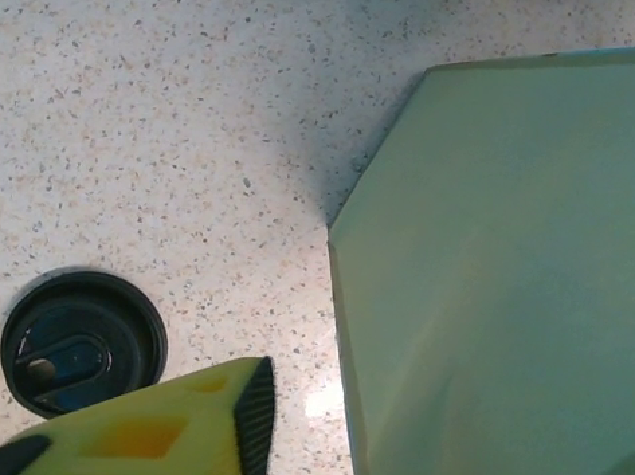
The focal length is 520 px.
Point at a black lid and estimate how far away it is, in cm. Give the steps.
Pixel: (82, 340)
Endpoints: (2, 364), (156, 312)
Size in pixels = √((156 - 2)² + (364 - 312)²) = 163 px
Real size ≈ 8.5 cm
Depth = focal length × real size / size in pixels = 520 × 8.5 / 163 = 27.1 cm
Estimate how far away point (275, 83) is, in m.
0.298
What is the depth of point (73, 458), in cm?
5.9
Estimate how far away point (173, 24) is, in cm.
28.9
